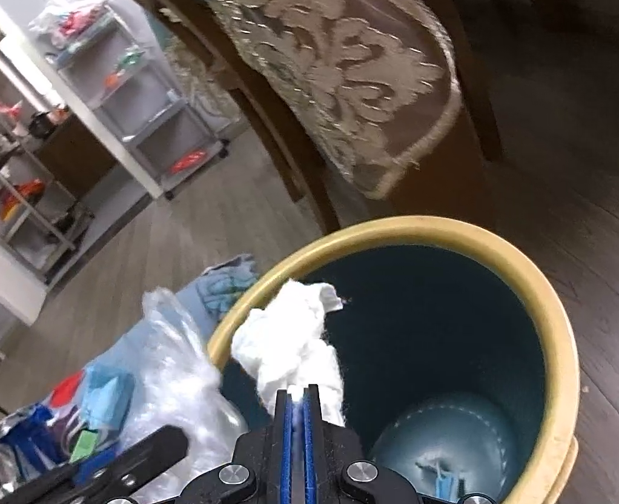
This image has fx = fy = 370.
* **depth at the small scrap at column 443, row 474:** 34.6 centimetres
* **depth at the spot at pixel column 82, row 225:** 234.2 centimetres
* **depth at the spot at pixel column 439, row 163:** 27.4 centimetres
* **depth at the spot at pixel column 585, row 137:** 59.1 centimetres
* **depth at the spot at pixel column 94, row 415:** 31.5 centimetres
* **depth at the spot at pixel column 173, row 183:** 156.1 centimetres
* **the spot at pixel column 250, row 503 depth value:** 6.6 centimetres
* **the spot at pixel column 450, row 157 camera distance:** 27.6 centimetres
